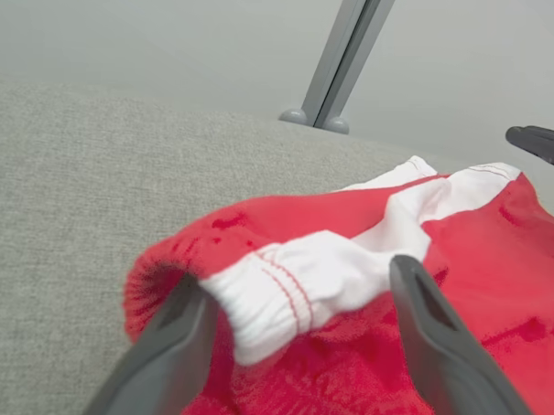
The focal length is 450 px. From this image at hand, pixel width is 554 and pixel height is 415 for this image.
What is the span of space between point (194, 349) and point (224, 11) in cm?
54.7

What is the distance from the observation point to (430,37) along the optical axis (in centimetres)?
61.2

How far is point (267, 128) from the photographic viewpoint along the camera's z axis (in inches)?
13.03

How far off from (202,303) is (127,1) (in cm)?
54.1

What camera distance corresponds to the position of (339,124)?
26.95 inches

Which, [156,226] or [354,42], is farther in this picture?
[354,42]

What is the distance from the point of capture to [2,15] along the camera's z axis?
1.760 feet

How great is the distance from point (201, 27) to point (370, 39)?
8.63 inches

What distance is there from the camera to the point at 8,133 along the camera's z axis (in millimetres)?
234

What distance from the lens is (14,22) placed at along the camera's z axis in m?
0.543

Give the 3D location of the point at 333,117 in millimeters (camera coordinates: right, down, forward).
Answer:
(88, -137, 680)

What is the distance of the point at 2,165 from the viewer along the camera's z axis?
0.699 ft

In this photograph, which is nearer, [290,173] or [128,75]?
[290,173]

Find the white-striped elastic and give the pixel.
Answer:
(294, 288)

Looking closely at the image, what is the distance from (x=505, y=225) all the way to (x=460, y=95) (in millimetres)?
478

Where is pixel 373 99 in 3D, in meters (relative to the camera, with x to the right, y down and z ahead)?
(0.145, -0.163, 0.669)

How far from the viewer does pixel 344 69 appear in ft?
2.088

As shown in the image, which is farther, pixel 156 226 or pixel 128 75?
pixel 128 75
